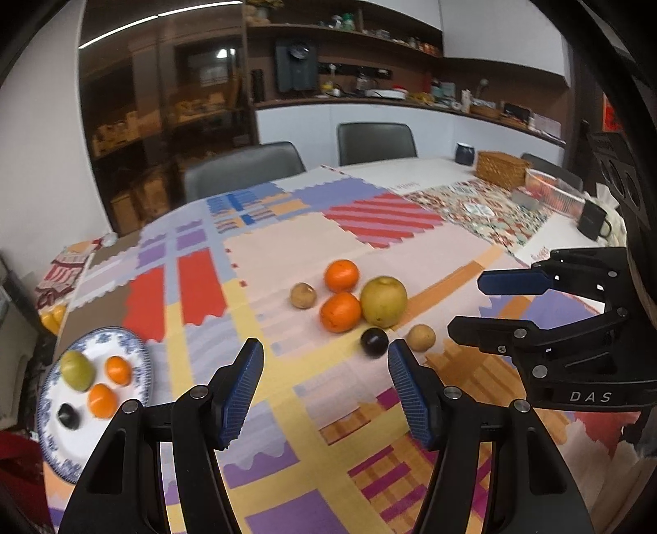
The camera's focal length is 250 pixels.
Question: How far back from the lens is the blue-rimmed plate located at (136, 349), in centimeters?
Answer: 21.6cm

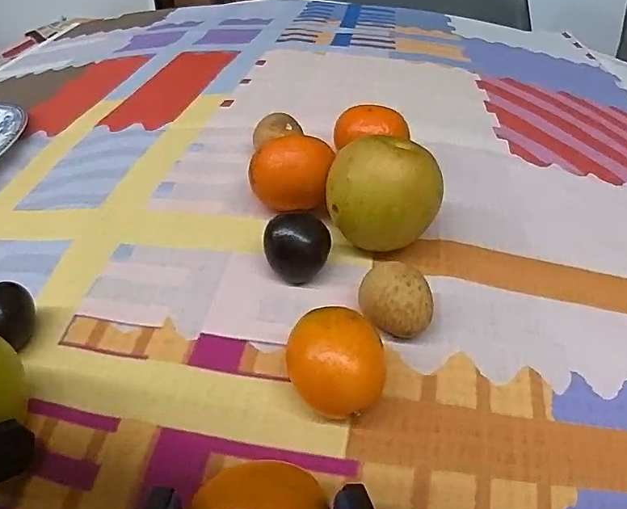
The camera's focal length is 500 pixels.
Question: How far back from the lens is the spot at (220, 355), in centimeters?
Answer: 17.0cm

